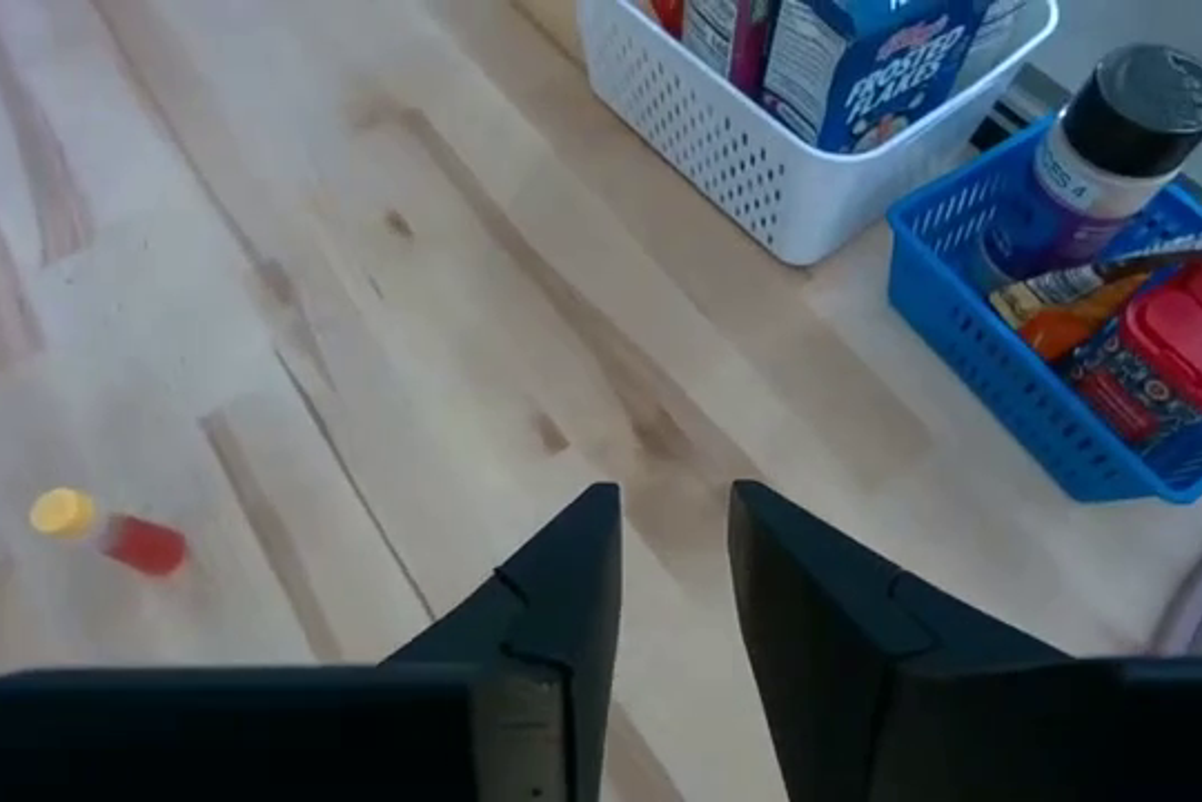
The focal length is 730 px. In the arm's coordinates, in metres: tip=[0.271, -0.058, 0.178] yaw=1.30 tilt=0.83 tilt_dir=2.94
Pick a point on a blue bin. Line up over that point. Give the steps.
Blue bin: at (940, 219)
Where the gripper would land: (687, 666)
Offset right in the picture ≈ 0.119 m
Offset up in the picture ≈ 0.181 m
Picture right, in the arm's axes = (cos(yaw), sin(yaw)) = (cos(1.30), sin(1.30)) = (0.267, 0.964)
Picture up, in the arm's axes = (-sin(yaw), cos(yaw)) = (-0.964, 0.267)
Move = offset right * picture right + offset up * picture up = 0.119 * (0.267, 0.964) + 0.181 * (-0.964, 0.267) = (-0.143, 0.163) m
Target = tip + move = (0.271, -0.058) + (-0.143, 0.163) = (0.128, 0.105) m
Length of the move = sqrt((-0.143)^2 + 0.163^2) = 0.217 m
Lined up before the move (within 0.02 m)? 0.217 >= 0.02, so no
